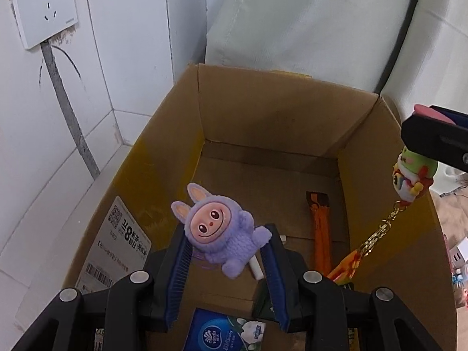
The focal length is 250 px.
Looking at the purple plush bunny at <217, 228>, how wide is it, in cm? 3.4 cm.
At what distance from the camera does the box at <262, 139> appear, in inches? 13.7 in.
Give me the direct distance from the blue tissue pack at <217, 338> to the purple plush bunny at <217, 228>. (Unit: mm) 170 mm.
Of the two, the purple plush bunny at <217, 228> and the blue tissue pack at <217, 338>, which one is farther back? The blue tissue pack.
